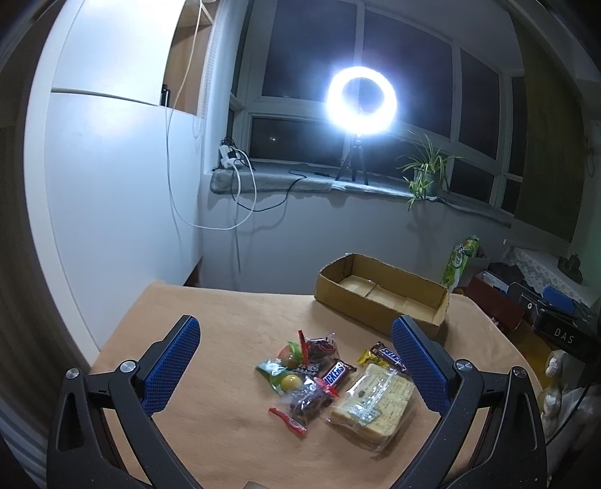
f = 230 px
distance the surface at column 313, row 141 to the surface at column 482, row 175:
1586 mm.
the surface at column 480, row 302 observed depth:
733 mm.
farther one between the surface at column 313, row 141 and the surface at column 230, row 199:
The surface at column 313, row 141.
camera-to-surface at column 200, row 243 distance:
817 mm.
